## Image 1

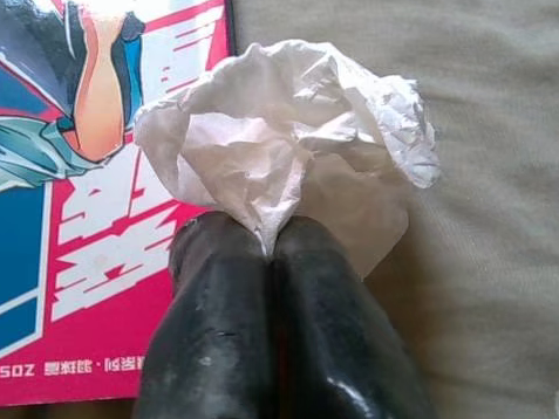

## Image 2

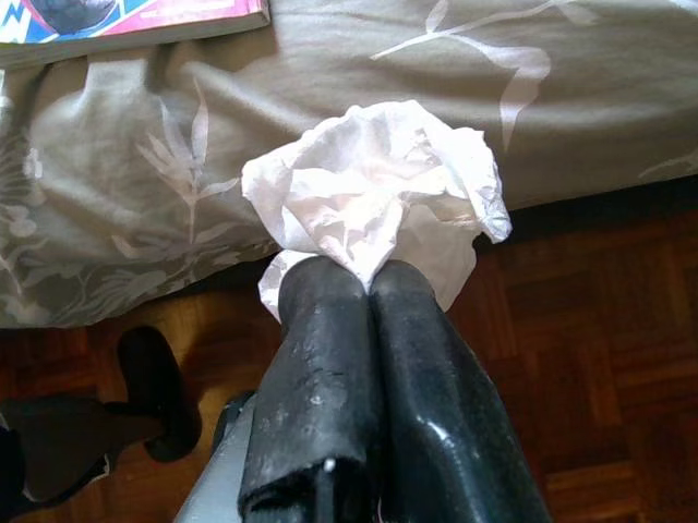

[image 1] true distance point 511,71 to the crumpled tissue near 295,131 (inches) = 3.9
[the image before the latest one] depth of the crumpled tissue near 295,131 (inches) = 4.1
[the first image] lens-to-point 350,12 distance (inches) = 6.4
